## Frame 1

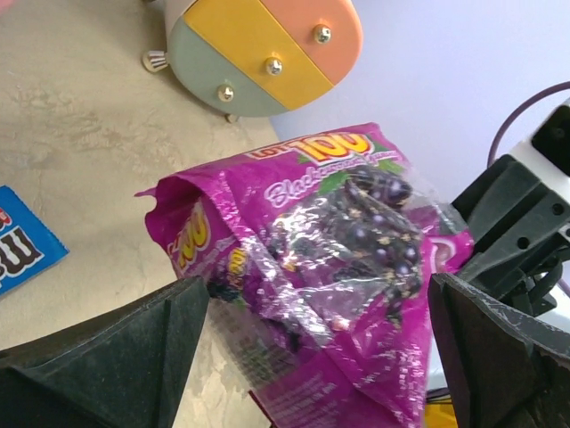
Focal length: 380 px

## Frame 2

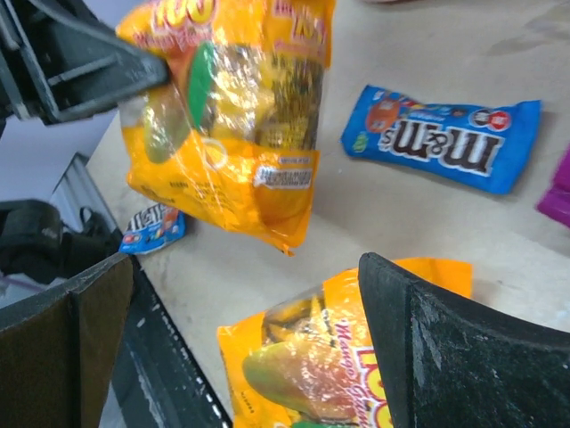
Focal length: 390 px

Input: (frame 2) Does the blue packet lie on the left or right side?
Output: right
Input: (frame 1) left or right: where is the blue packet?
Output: left
